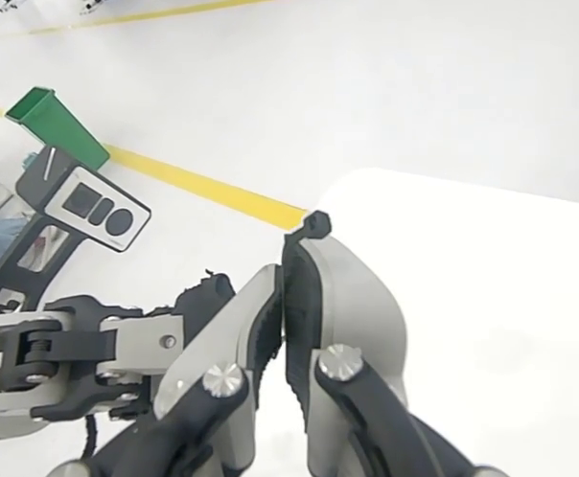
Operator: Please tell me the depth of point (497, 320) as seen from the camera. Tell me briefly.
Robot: From where the picture was taken, point (497, 320) is about 370 millimeters away.
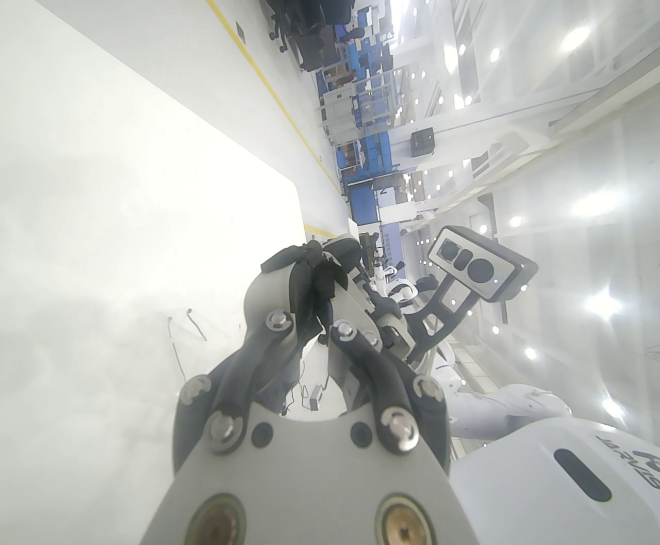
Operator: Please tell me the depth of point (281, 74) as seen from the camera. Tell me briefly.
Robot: From where the picture was taken, point (281, 74) is about 2817 millimeters away.
